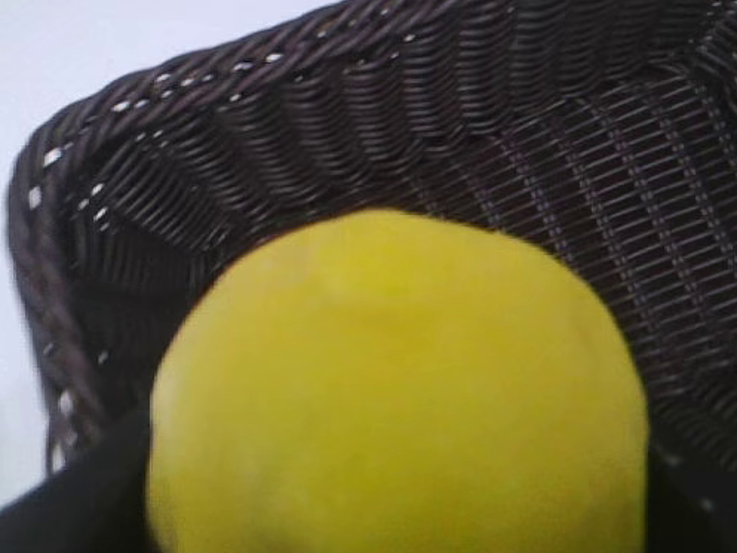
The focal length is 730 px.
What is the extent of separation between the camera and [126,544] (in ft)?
0.265

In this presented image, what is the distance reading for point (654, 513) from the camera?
0.085 m

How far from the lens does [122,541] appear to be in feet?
0.262

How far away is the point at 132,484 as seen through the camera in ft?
0.282

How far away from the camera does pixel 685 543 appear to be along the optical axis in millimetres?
77

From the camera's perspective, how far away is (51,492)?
3.30 inches

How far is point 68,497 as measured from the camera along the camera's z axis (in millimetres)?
83

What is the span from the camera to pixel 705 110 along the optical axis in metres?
0.343
